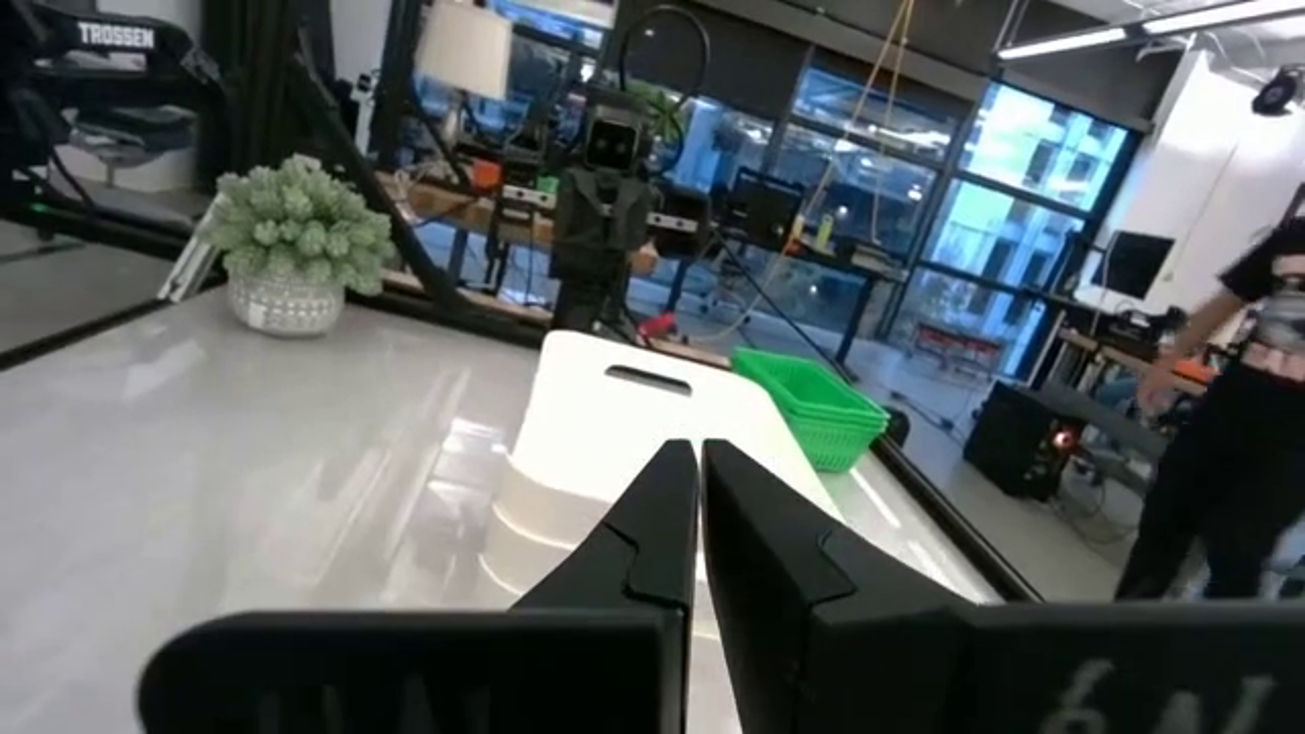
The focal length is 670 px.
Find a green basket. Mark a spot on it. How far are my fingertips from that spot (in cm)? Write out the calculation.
Where the fingertips would meet: pixel (715, 480), depth ≈ 10.9 cm
Green basket: pixel (837, 421), depth ≈ 63.6 cm
Forward = object depth - fingertip depth = 63.6 - 10.9 = 52.7 cm
Right of the fingertips ≈ 16.7 cm
Down from the fingertips ≈ 3.4 cm
Total distance = √(forward² + right² + down²) = √(52.7² + 16.7² + 3.4²) = 55.4 cm
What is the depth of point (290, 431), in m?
0.447
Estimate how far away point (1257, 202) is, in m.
3.691
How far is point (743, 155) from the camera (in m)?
4.251
